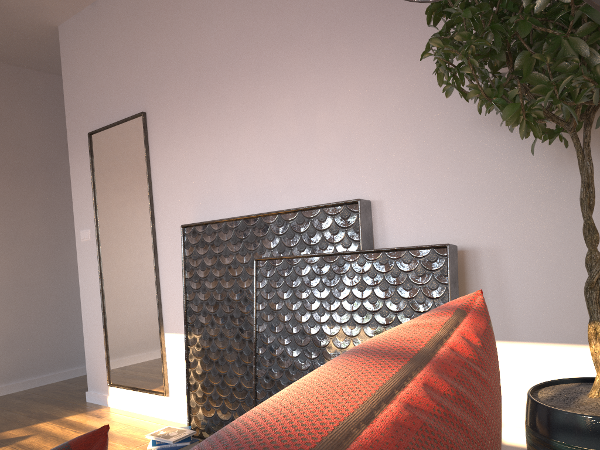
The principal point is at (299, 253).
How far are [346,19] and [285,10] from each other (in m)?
0.39

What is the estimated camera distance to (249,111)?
2804 mm

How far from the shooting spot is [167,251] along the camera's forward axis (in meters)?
3.31

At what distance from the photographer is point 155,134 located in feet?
10.9

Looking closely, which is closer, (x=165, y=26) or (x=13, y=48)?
(x=165, y=26)

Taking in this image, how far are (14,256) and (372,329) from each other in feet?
12.3

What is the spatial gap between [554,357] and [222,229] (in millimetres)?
1740

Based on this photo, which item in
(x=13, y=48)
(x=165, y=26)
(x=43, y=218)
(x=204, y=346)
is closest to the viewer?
(x=204, y=346)

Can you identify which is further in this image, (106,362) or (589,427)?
(106,362)

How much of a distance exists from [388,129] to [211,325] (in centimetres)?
145

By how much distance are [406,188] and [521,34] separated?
1.01 meters

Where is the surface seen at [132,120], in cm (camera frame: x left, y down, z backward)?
(112, -88, -346)

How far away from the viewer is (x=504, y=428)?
80.5 inches

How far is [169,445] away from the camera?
279cm

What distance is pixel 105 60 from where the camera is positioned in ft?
11.9

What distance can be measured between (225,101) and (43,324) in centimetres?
308

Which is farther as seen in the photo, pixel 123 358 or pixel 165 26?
pixel 123 358

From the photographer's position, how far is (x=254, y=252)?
2.71 m

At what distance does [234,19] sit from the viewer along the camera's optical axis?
284 centimetres

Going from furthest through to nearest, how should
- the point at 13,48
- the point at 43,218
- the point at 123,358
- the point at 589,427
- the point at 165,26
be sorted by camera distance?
the point at 43,218 > the point at 13,48 > the point at 123,358 > the point at 165,26 > the point at 589,427

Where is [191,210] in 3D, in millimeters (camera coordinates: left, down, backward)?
(655, -260, -3145)

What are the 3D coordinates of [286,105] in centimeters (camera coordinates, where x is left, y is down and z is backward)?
(7, -76, -264)

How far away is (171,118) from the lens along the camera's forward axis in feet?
10.5
